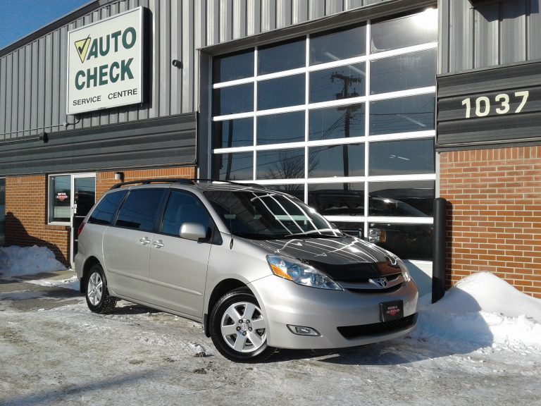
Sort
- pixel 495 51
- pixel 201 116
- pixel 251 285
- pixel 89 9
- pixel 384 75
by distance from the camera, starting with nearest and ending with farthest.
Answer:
pixel 251 285
pixel 495 51
pixel 384 75
pixel 201 116
pixel 89 9

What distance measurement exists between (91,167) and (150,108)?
7.29 feet

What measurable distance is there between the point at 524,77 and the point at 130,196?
5206 millimetres

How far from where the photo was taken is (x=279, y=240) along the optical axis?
526 cm

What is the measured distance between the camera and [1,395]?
13.5 feet

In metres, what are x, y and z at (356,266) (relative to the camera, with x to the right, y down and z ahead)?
(0.79, 0.58, 4.85)

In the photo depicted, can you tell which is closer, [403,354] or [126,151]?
[403,354]

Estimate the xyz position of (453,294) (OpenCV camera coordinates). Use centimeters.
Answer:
(233, 117, 673)

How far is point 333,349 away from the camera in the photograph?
5.42m

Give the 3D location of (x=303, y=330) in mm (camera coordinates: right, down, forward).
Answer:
(287, 1089, 4516)

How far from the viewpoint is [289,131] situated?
931 centimetres

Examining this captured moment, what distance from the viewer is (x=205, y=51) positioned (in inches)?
407

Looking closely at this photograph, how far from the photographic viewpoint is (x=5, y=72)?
47.0ft

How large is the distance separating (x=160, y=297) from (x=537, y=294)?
454 cm

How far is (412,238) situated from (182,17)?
6346 mm

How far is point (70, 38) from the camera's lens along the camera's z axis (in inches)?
487

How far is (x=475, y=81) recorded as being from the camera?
275 inches

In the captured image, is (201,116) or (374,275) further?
(201,116)

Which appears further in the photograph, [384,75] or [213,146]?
[213,146]

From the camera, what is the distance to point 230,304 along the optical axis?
496 centimetres

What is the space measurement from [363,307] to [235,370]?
4.18ft

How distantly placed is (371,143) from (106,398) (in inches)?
222

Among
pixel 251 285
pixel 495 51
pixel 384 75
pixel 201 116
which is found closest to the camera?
pixel 251 285
